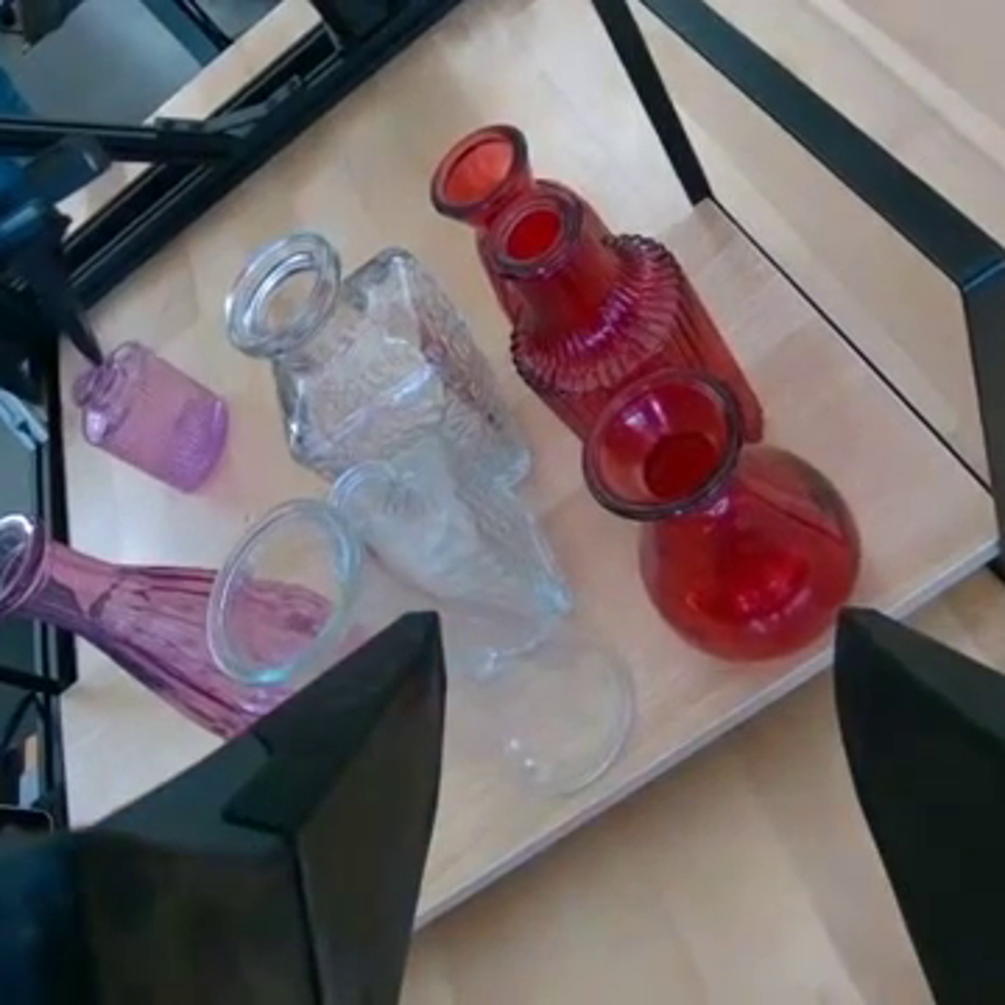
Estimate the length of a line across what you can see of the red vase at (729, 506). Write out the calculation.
True size ≈ 6.0 cm
Opposite edges: (648, 588), (786, 450)
Apparent size = √((786 - 648)² + (588 - 450)²) = 195 px
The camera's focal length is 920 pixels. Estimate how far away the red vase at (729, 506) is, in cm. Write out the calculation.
Distance from the camera = focal length × true size / apparent size = 920 × 6.0 / 195 = 28.3 cm
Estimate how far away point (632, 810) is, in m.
0.353
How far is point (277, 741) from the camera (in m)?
0.071
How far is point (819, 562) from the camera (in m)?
0.277
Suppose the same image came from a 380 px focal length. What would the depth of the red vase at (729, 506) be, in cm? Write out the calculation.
Distance from the camera = focal length × true size / apparent size = 380 × 6.0 / 195 = 11.7 cm
